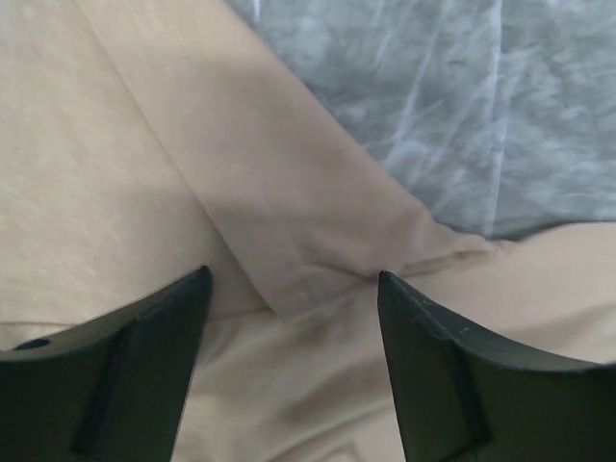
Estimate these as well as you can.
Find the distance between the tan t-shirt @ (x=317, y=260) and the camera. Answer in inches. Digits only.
6.1
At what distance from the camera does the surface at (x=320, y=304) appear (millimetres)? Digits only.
163
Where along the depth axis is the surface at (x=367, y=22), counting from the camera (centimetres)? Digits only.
13.9
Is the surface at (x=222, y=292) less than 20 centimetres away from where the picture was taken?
Yes.
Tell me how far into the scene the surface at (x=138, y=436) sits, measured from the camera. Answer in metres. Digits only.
0.090
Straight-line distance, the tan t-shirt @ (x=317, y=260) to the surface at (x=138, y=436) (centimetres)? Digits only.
8.8
